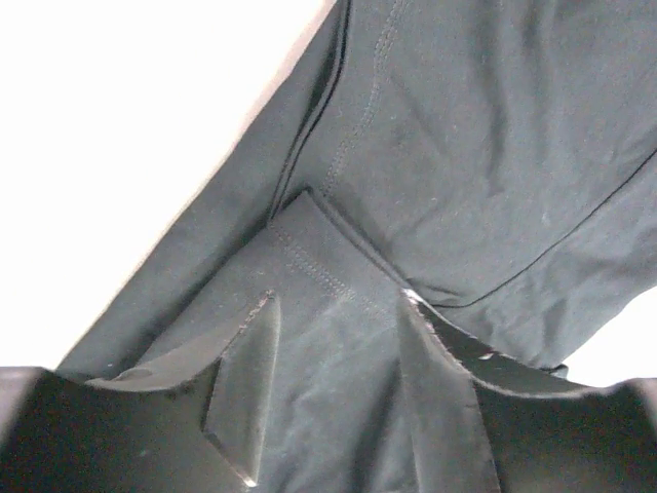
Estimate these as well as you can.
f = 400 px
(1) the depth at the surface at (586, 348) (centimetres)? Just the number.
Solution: 29.4
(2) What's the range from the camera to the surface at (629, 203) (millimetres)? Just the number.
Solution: 222
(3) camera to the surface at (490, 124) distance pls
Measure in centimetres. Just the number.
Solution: 19.0
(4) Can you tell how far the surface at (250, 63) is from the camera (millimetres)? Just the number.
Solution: 155
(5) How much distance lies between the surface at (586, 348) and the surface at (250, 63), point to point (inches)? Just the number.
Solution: 11.8
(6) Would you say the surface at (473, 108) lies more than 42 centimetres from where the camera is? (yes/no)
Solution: No
